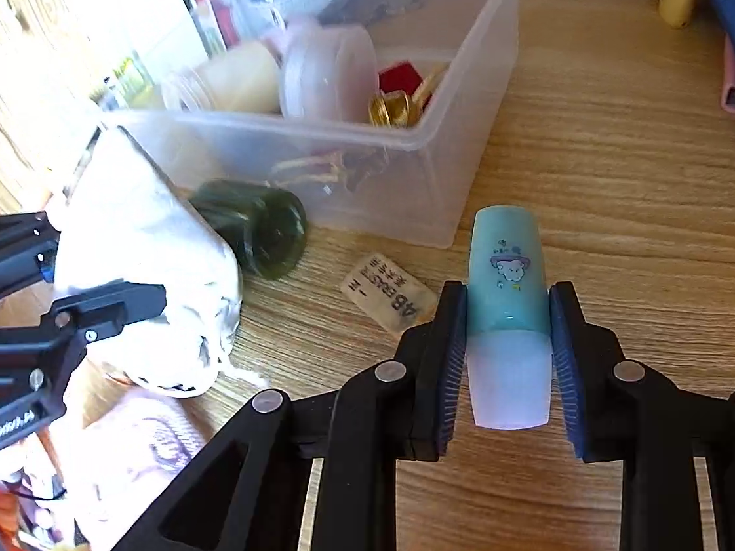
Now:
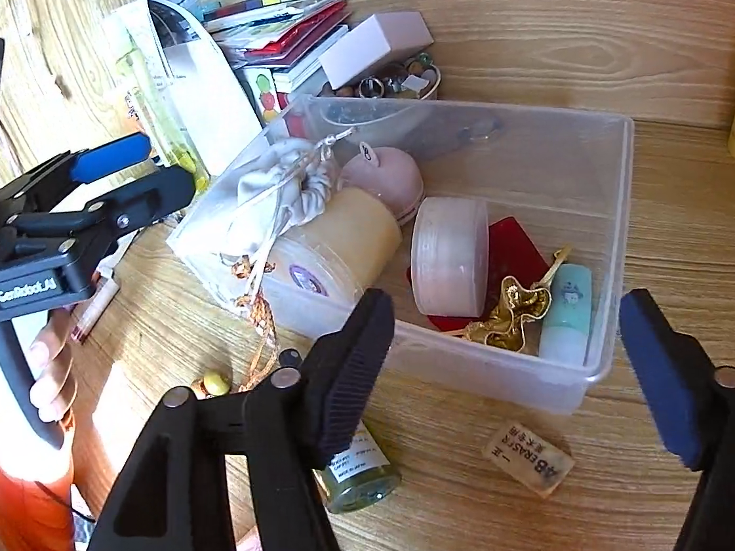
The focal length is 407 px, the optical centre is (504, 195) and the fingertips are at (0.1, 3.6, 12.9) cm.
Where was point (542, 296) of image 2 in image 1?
[402, 99]
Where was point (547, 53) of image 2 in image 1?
out of view
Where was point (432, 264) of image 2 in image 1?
[298, 81]
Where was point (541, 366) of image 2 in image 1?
[366, 135]
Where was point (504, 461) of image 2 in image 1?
[360, 296]
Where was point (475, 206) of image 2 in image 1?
[347, 30]
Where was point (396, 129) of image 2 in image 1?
[312, 5]
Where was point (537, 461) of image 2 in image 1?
[396, 296]
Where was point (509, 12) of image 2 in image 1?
out of view
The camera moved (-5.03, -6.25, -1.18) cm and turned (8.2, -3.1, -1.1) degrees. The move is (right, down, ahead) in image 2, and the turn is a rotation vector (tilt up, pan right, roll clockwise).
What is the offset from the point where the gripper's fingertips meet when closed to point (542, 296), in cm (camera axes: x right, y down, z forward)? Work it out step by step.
Match in image 1: (402, 99)
Lens distortion: small
Corrected for the turn = (402, 99) rotated by (-8.2, 3.1, 1.1) degrees = (428, 158)
Parallax in y = 158 − 296 = -138 px
Pixels from centre = 158 − 195 = -37 px
Depth = (focal length × move down − pixels from centre × move ahead) ÷ parallax = (407 × (-6.25) − (-37) × (-1.18)) ÷ (-138) = (-2543.75 − 43.66) ÷ (-138) = -2587.41 ÷ (-138) = 18.7 cm
Right of the camera ≈ 1.8 cm
Down from the camera ≈ 4.8 cm
From the fingertips = (right, down, depth) − fingertips = (1.8, 4.8, 18.7) − (0.1, 3.6, 12.9) = (1.7, 1.2, 5.8) cm
Would the fingertips close on that exact spot? no
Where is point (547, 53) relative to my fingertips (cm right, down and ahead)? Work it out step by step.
Match in image 1: out of view, so can't triangulate
Depth ≈ 33.5 cm
Right of the camera ≈ 3.8 cm
Down from the camera ≈ -12.3 cm
From the fingertips = (right, down, depth) − fingertips = (3.8, -12.3, 33.5) − (0.1, 3.6, 12.9) = (3.7, -15.9, 20.6) cm
Would the fingertips close on that exact spot? no
